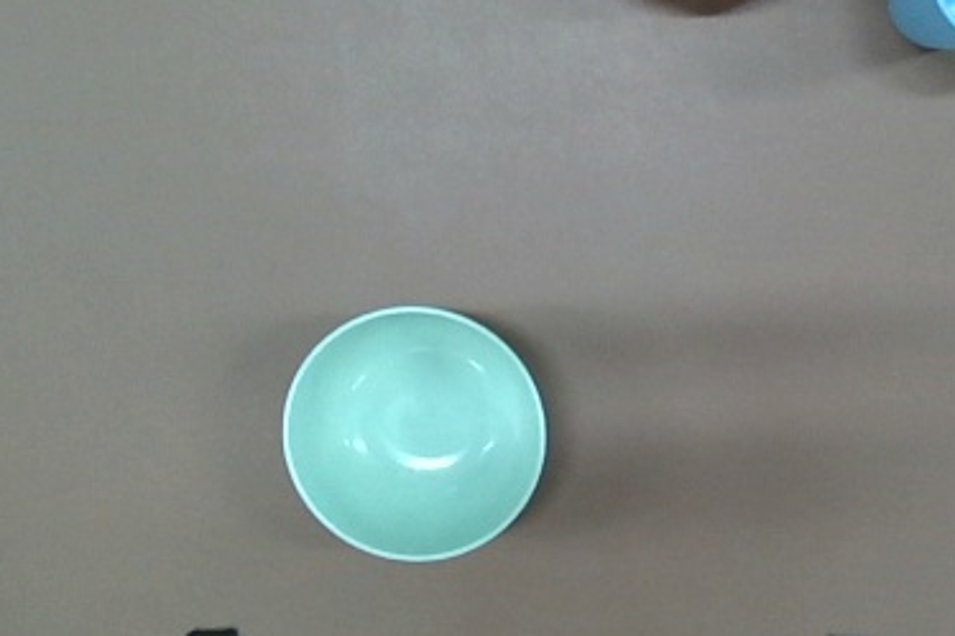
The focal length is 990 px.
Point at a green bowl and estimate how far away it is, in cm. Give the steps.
Position in the image: (414, 432)
Endpoints: (284, 434), (545, 434)
Apparent size = 545 - 284 = 261 px
Real size ≈ 13.6 cm
Distance from the camera = focal length · real size / apparent size = 990 · 13.6 / 261 = 51.6 cm
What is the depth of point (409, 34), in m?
0.532
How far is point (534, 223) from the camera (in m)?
0.547
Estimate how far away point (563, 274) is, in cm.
55.1
